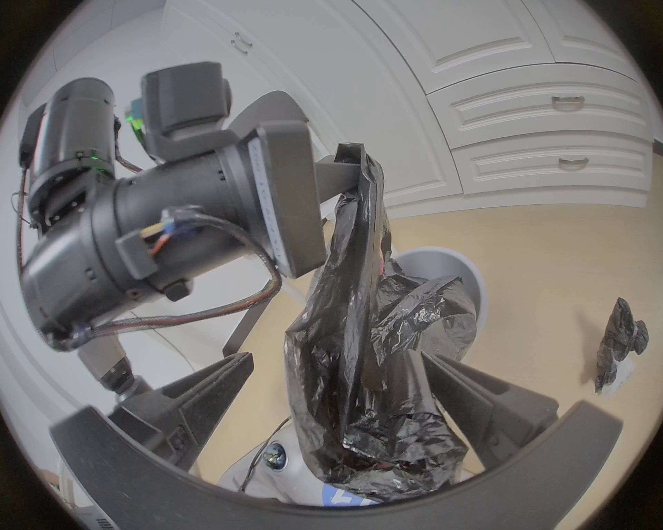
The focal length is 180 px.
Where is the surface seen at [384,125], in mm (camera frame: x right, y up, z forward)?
(178, 472, 495)

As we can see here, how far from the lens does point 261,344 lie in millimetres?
876

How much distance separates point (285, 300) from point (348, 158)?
97.7cm

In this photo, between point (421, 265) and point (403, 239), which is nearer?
point (421, 265)

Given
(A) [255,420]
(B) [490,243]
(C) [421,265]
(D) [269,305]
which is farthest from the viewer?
(D) [269,305]

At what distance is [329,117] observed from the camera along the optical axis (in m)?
0.559

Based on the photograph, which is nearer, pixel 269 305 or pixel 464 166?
pixel 464 166

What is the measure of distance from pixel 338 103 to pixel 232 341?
129.5cm

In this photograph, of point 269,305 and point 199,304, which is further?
point 269,305

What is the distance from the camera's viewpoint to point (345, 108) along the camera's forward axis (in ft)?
1.648

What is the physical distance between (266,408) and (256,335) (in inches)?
18.36

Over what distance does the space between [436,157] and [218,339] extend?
136.3cm

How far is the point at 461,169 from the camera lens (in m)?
0.473

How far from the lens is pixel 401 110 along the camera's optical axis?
423 mm

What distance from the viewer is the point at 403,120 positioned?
1.468 feet

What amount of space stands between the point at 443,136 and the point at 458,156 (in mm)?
82

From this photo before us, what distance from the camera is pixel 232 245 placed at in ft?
0.199

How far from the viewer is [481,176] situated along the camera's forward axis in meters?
0.448

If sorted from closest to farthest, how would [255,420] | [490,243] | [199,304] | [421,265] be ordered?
[421,265] < [490,243] < [255,420] < [199,304]

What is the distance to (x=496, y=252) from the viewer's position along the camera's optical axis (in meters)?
0.420

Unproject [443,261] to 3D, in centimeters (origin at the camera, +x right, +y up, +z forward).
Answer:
(20.6, 0.7, 29.5)

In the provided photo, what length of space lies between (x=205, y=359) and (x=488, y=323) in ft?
3.706

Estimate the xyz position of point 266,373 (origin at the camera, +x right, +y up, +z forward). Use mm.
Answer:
(-293, -488, 710)
